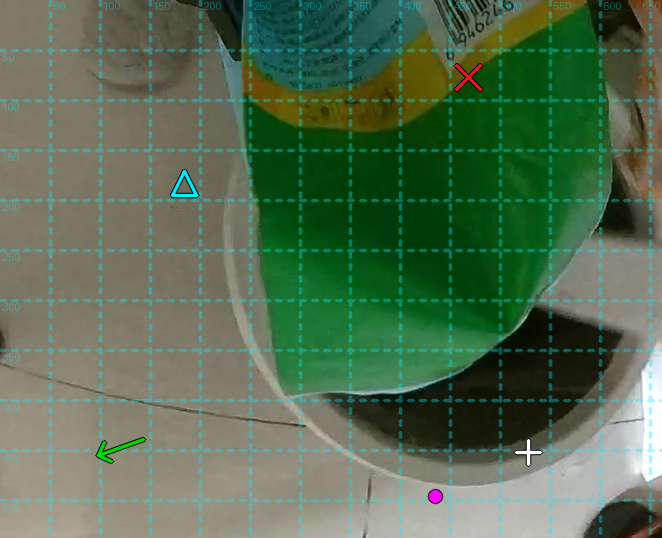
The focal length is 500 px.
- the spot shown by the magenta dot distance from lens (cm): 39.9
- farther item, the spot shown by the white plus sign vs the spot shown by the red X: spot shown by the white plus sign
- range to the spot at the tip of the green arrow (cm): 35.7
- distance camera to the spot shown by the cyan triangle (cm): 42.2
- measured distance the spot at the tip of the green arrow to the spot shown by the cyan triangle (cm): 24.6
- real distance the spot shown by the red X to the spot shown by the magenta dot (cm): 40.2
